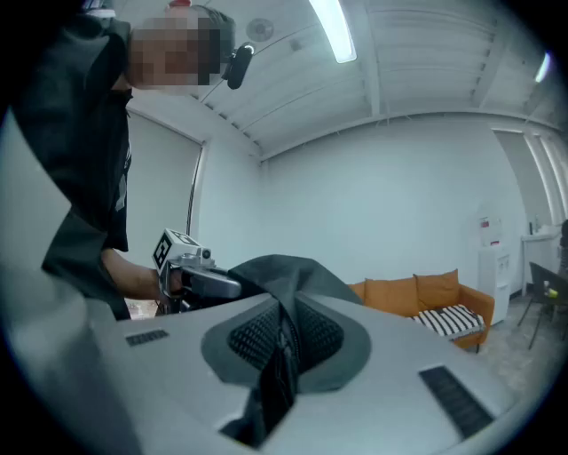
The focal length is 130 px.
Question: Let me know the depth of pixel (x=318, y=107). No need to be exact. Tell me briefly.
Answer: The camera sees pixel (x=318, y=107) at a depth of 1.4 meters.

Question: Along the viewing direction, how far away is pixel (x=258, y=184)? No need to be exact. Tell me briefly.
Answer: Relative to the camera, pixel (x=258, y=184) sits at a depth of 2.1 meters.

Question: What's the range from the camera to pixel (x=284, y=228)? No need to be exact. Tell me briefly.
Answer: In this image, the depth of pixel (x=284, y=228) is roughly 1.9 meters.

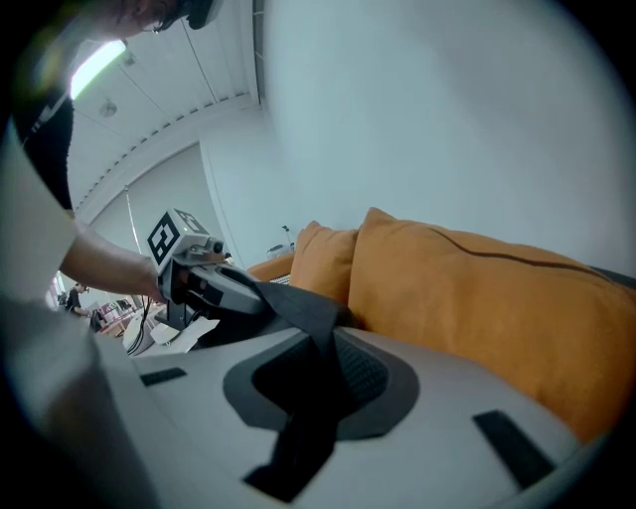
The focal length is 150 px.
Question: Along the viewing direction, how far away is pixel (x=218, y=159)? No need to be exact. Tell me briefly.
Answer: Relative to the camera, pixel (x=218, y=159) sits at a depth of 1.6 meters.

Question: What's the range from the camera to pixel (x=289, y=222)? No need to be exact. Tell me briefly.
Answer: In this image, the depth of pixel (x=289, y=222) is roughly 1.9 meters.

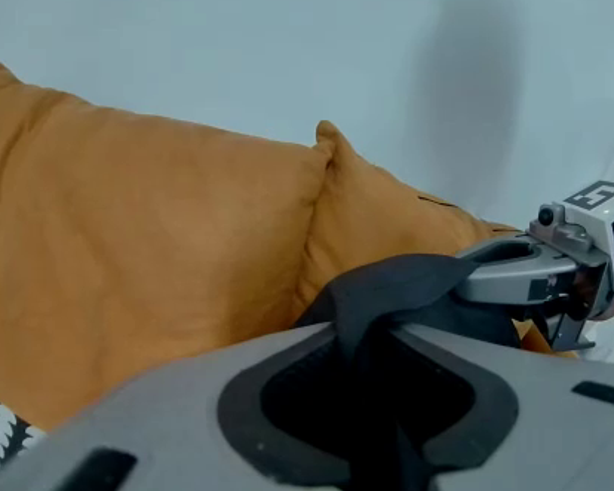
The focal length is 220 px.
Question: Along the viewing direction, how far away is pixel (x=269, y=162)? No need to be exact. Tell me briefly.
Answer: Relative to the camera, pixel (x=269, y=162) sits at a depth of 0.2 meters.

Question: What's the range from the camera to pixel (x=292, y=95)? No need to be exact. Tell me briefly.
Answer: In this image, the depth of pixel (x=292, y=95) is roughly 0.3 meters.

